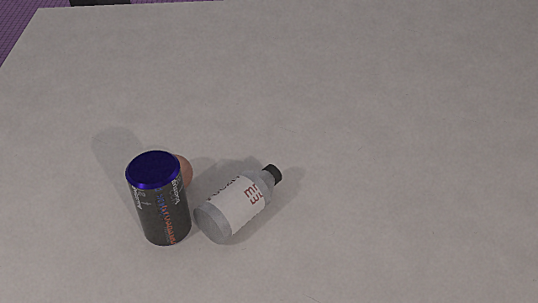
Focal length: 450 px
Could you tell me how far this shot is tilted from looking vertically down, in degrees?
47 degrees

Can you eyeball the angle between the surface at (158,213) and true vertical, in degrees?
0 degrees

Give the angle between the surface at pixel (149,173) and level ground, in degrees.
0 degrees

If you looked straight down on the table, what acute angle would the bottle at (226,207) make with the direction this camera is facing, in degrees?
42 degrees

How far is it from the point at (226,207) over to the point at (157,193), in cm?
10 centimetres

